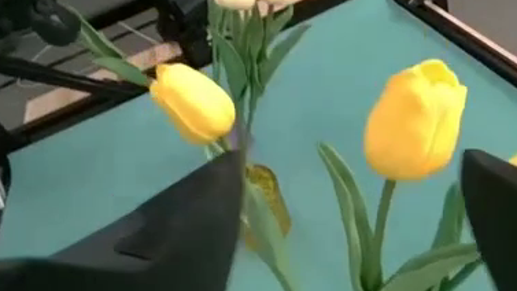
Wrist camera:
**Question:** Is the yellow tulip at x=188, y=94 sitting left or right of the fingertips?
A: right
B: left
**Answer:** B

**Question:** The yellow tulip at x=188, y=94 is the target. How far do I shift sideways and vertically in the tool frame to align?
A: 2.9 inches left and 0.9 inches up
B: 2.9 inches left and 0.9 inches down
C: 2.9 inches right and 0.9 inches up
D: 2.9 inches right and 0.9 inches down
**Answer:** B

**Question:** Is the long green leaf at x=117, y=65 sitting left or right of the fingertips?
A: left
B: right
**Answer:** A

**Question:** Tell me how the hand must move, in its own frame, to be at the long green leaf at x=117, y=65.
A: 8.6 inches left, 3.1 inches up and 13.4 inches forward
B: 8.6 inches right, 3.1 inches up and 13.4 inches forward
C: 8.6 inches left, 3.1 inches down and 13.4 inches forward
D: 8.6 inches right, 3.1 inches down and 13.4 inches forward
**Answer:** C

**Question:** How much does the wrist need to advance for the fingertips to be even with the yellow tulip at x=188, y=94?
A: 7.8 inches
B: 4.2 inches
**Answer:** B

